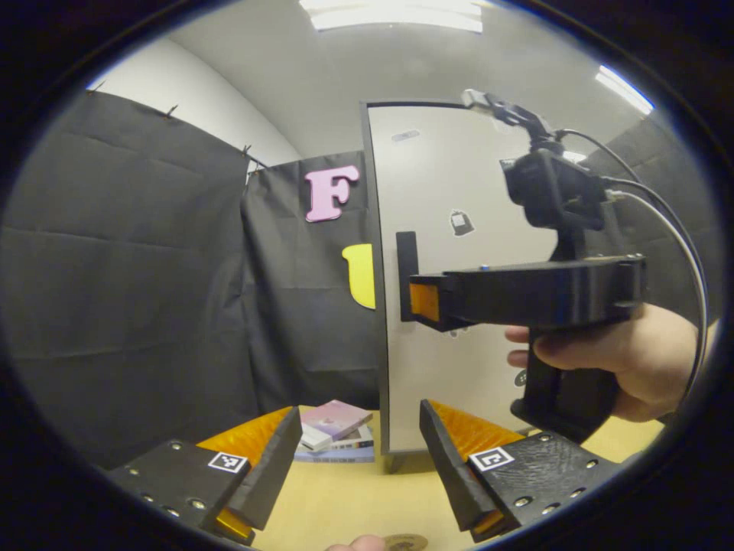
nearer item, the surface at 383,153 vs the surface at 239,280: the surface at 383,153
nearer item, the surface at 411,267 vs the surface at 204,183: the surface at 411,267
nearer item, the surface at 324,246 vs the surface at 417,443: the surface at 417,443
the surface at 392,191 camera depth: 401 millimetres
